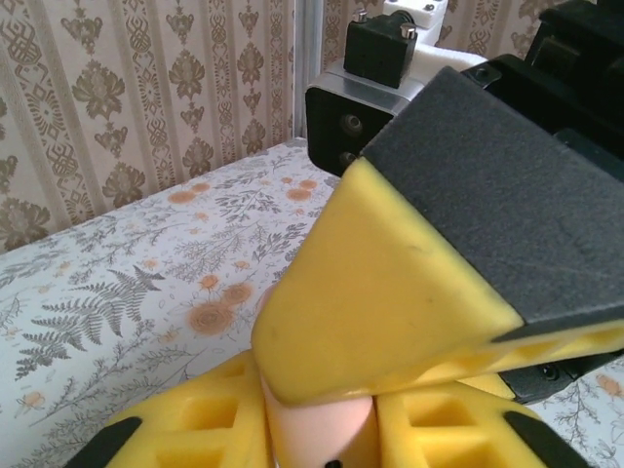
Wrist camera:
<question>Tell me the distance from the viewpoint to the spot at pixel (104, 167). Give it in cm. Return JSON.</question>
<answer>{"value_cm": 53.1}</answer>
<question>Tell me the distance from the viewpoint to the spot at pixel (310, 143). Give it in cm. Return JSON.</question>
<answer>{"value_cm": 16.2}</answer>
<question>Tell me the distance from the viewpoint to the spot at pixel (452, 384). Give it in cm. Return JSON.</question>
<answer>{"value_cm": 7.1}</answer>
<question>Tell me the distance from the viewpoint to the spot at pixel (313, 451). Give it in cm. Return JSON.</question>
<answer>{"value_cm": 6.2}</answer>
